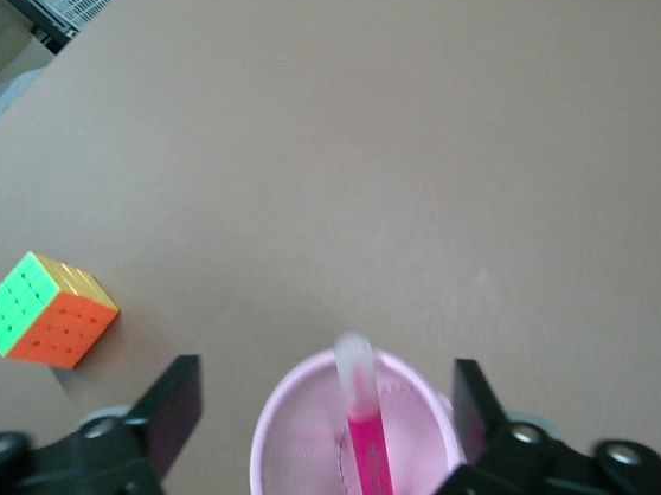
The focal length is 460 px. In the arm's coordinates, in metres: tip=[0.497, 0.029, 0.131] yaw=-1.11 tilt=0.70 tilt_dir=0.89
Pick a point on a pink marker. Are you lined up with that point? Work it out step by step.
Pink marker: at (365, 431)
Going straight down, the gripper lands at: (361, 404)
Error right in the image: about -0.001 m
Error up in the image: about -0.009 m
Image right, in the arm's axes = (cos(yaw), sin(yaw)) = (cos(-1.11), sin(-1.11)) = (0.445, -0.896)
Image up, in the arm's axes = (-sin(yaw), cos(yaw)) = (0.896, 0.445)
Move = error right * image right + error up * image up = -0.001 * (0.445, -0.896) + (-0.009) * (0.896, 0.445) = (-0.009, -0.003) m
Target = tip + move = (0.497, 0.029) + (-0.009, -0.003) = (0.488, 0.026) m
Length of the move = sqrt((-0.009)^2 + (-0.003)^2) = 0.009 m
Lined up (within 0.02 m)? 0.009 < 0.02, so yes
